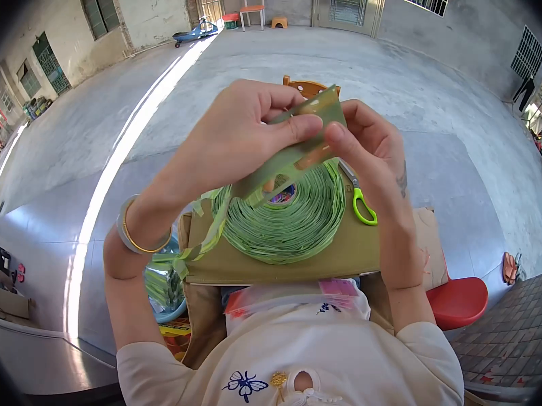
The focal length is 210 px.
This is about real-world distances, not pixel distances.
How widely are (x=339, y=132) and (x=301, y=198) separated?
1.008 ft

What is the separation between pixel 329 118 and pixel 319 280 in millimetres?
361

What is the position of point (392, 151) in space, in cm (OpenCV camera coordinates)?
(9.8, -4.2, 14.3)

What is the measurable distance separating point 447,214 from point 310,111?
1.294 meters

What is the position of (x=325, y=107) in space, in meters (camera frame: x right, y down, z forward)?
(0.041, -0.073, 0.143)

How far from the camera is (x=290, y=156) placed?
156 millimetres

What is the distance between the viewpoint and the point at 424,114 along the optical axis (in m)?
1.462

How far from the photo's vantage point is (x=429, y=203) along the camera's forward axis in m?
1.007

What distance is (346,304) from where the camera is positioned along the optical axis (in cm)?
35.3

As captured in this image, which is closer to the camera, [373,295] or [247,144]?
[247,144]

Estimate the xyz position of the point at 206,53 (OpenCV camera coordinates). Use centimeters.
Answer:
(-85.7, -194.4, 210.3)

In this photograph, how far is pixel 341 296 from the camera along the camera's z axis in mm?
362

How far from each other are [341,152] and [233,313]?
37.7 centimetres

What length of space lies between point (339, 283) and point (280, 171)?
34.7cm

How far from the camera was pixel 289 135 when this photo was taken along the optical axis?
0.452 feet

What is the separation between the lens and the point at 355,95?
1.511 metres

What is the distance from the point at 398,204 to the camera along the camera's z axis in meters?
0.155

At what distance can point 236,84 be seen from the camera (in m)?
0.121

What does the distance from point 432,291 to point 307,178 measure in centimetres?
57.2
